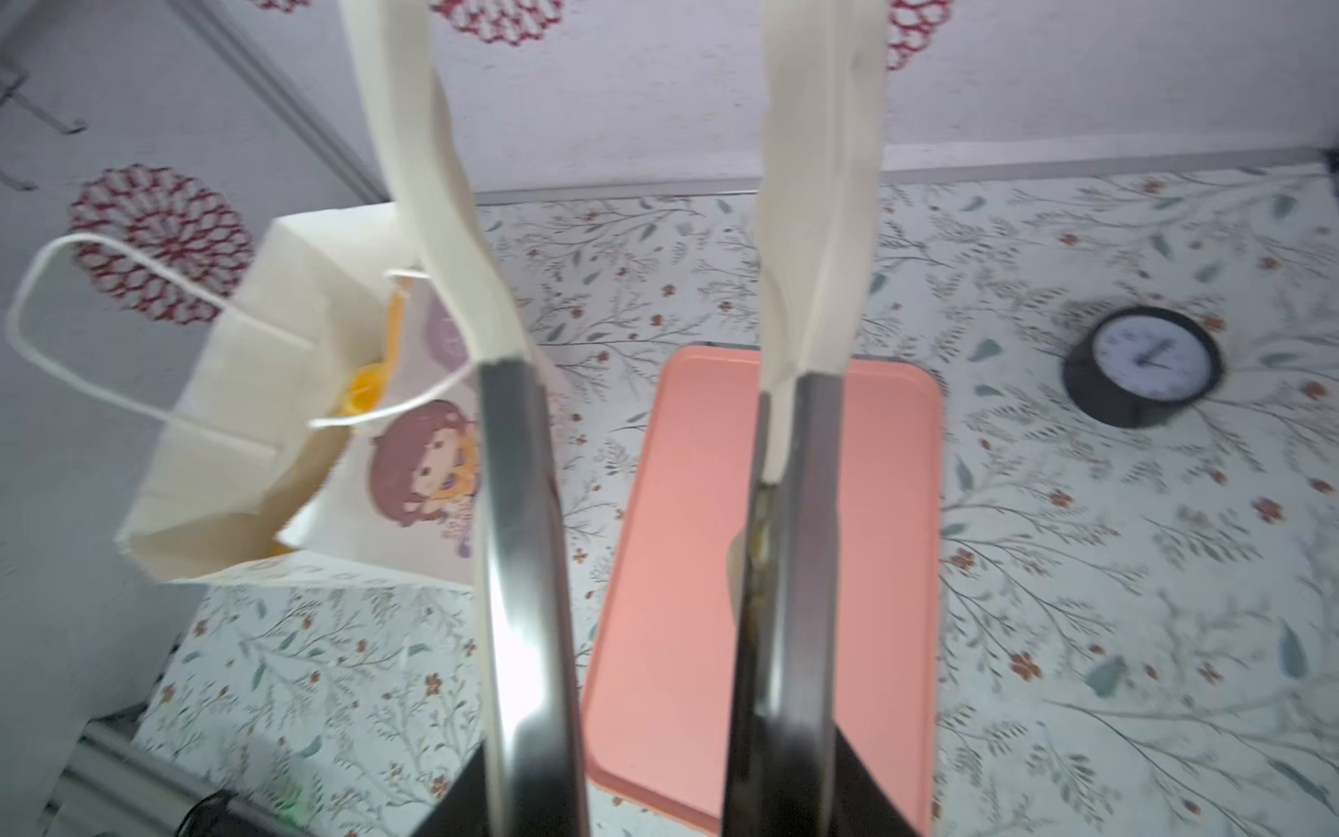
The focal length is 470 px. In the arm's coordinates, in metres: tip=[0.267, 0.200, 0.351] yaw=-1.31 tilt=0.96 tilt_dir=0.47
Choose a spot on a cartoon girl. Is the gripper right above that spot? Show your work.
Cartoon girl: at (427, 464)
Spot straight below the gripper: (778, 659)
Gap right in the picture ≈ -0.187 m
Gap up in the picture ≈ 0.104 m
Picture right, in the arm's axes = (cos(yaw), sin(yaw)) = (cos(-1.31), sin(-1.31)) = (0.258, -0.966)
Picture up, in the arm's axes = (-sin(yaw), cos(yaw)) = (0.966, 0.258)
Move = gap right * picture right + gap up * picture up = -0.187 * (0.258, -0.966) + 0.104 * (0.966, 0.258) = (0.052, 0.207) m
Goal = tip + move = (0.267, 0.200) + (0.052, 0.207) = (0.319, 0.407) m
Distance to move = sqrt(0.052^2 + 0.207^2) = 0.213 m
Lined up (within 0.02 m)? 0.213 >= 0.02, so no
